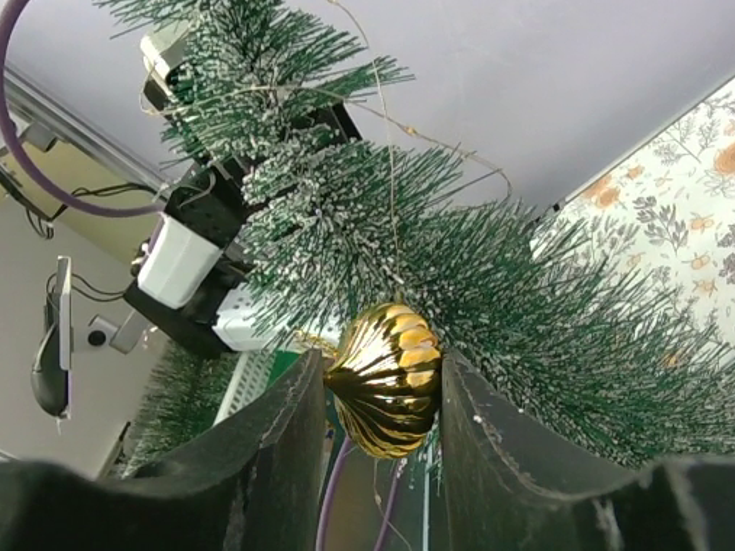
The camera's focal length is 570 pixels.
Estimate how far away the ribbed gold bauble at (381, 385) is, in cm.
14.1
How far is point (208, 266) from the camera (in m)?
0.525
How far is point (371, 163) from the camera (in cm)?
18.4
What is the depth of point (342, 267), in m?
0.184
